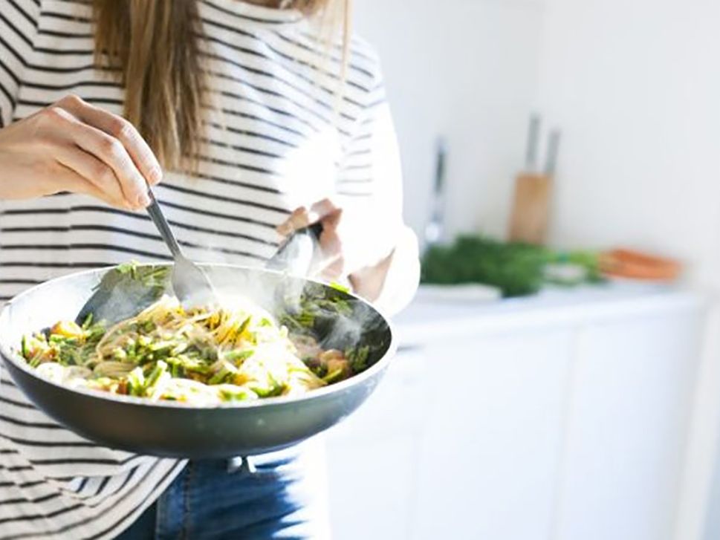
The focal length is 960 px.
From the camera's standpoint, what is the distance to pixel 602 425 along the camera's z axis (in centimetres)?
206

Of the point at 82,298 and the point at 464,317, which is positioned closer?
the point at 82,298

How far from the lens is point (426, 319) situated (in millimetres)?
1720

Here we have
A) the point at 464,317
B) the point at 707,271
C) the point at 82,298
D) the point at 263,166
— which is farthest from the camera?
the point at 707,271

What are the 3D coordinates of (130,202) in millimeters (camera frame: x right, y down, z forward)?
(-161, -48, 665)

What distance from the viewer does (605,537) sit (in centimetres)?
216

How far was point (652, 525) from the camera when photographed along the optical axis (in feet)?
7.39

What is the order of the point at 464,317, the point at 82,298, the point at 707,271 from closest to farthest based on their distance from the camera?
the point at 82,298, the point at 464,317, the point at 707,271

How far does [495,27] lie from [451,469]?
1.09 m

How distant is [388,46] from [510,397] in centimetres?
82

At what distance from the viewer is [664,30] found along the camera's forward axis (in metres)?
2.19

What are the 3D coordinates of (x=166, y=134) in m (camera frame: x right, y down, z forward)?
(-0.17, -0.12, 0.85)

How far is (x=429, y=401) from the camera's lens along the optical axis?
1758 mm

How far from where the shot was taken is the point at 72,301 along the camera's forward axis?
2.39ft

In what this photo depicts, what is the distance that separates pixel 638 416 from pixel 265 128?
1.47 meters

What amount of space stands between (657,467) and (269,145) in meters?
1.60

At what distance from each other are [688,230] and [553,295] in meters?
0.39

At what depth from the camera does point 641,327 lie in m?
2.04

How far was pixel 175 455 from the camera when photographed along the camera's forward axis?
0.58 m

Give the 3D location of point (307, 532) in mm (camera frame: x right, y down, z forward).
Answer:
(-50, 248, 903)

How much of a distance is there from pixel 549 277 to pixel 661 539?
0.70m

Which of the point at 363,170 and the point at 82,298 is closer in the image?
the point at 82,298

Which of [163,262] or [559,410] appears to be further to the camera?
[559,410]
